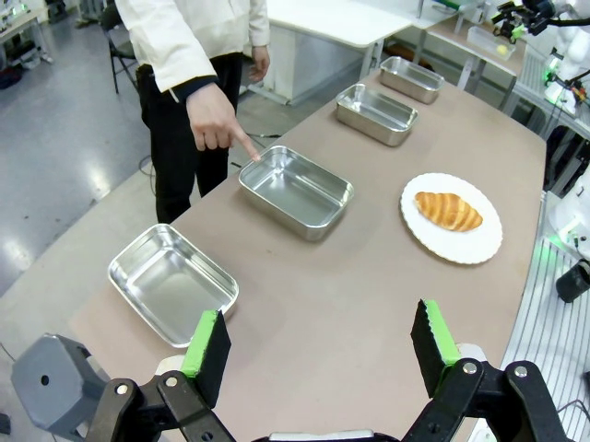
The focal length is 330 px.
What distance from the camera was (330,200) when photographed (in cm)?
61.6

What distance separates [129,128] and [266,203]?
202.4 cm

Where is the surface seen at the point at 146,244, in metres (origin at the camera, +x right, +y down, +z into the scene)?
(-0.236, 0.030, 0.496)

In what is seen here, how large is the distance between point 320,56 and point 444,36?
1.052 meters

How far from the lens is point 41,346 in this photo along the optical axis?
0.762m

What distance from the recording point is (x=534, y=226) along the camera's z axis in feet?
2.079

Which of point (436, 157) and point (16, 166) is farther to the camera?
point (16, 166)

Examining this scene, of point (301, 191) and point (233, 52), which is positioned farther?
point (233, 52)

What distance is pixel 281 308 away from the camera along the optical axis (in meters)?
0.492

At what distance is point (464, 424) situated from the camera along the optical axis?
0.390 meters

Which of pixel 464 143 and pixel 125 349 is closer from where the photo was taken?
pixel 125 349

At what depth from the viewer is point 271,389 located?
0.418m

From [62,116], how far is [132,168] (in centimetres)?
112.2

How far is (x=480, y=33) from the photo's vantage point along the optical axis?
52.76 inches

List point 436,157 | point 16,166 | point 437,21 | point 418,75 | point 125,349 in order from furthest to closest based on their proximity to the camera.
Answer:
point 16,166, point 437,21, point 418,75, point 436,157, point 125,349

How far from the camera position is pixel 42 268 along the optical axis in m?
1.424

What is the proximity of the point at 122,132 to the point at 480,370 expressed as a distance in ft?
8.068

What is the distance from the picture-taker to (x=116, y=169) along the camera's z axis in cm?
185.7

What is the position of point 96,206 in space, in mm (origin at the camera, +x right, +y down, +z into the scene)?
(-1135, -110, 1683)

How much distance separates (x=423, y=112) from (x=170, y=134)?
732 mm

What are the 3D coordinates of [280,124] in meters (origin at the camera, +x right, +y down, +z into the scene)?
(-0.095, -0.683, 2.191)

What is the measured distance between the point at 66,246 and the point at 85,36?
11.224ft

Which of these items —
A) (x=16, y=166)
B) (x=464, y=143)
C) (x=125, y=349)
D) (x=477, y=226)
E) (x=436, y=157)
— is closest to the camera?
(x=125, y=349)
